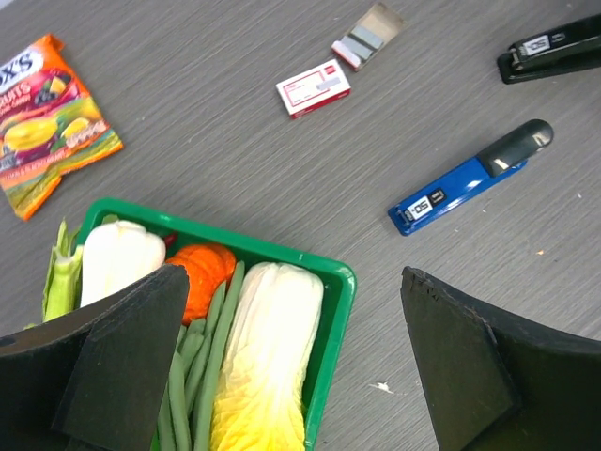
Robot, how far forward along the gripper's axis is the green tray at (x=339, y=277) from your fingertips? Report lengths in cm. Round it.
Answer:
about 8cm
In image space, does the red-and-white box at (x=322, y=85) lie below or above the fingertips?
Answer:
above
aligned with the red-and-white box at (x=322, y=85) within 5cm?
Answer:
nope
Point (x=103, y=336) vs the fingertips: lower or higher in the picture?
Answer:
lower
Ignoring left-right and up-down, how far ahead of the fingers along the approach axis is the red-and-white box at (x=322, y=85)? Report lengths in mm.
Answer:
about 278mm
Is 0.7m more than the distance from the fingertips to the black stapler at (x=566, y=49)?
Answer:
yep
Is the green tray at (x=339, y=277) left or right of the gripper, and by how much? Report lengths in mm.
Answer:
35mm right
